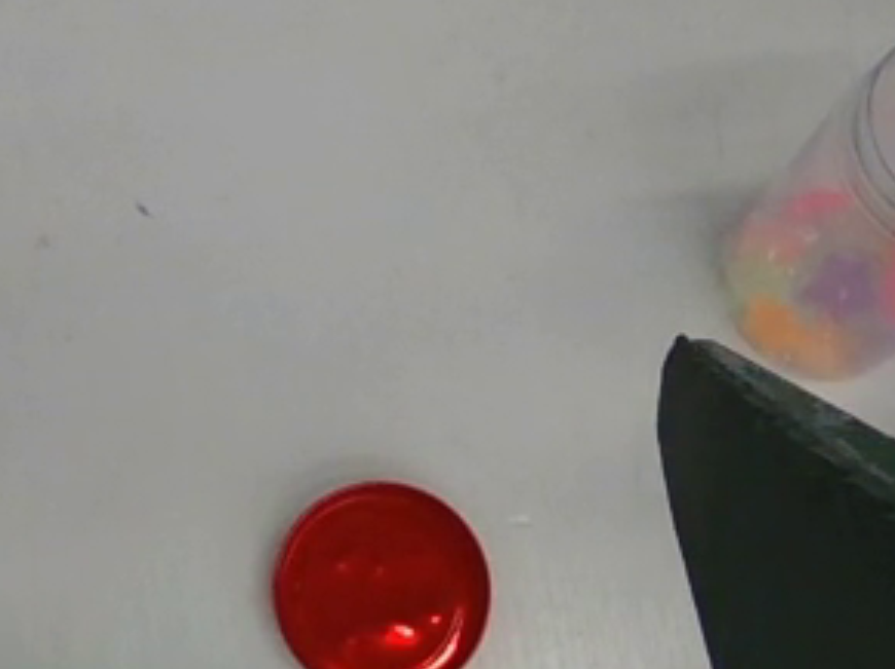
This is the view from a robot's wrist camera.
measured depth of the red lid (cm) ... 40.0
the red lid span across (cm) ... 6.3
